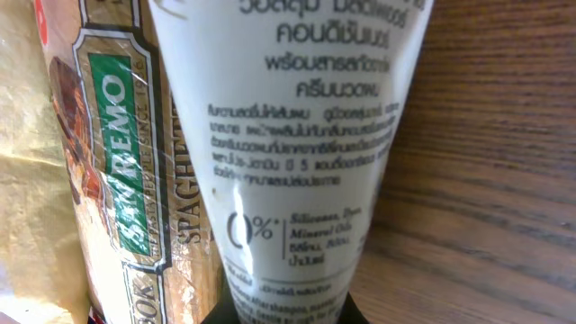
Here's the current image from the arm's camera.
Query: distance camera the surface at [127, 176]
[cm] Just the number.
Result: 9.3
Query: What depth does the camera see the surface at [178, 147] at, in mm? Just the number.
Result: 90
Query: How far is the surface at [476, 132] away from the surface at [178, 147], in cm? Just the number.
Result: 8.4
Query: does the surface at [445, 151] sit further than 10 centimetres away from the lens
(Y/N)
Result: N.
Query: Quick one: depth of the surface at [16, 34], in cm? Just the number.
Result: 10.4
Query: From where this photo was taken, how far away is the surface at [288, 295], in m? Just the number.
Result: 0.054
